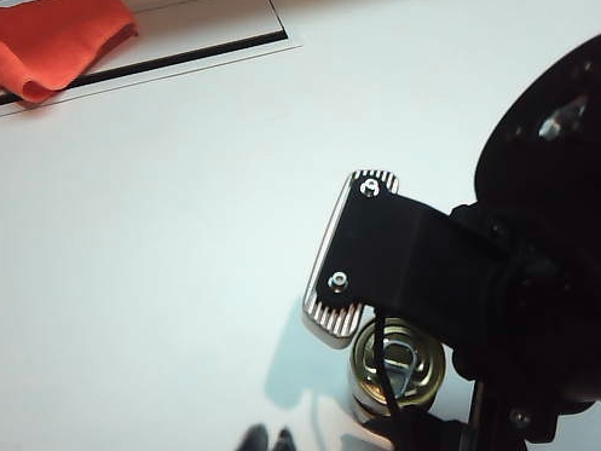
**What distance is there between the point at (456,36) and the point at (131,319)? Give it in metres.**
about 0.421 metres

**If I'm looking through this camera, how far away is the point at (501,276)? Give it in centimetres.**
about 20.7 centimetres

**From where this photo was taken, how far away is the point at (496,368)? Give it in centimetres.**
about 20.3 centimetres

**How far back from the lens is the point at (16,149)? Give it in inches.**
about 20.0 inches

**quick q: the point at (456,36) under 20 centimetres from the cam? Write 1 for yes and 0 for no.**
0

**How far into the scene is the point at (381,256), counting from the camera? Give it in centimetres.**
about 20.2 centimetres

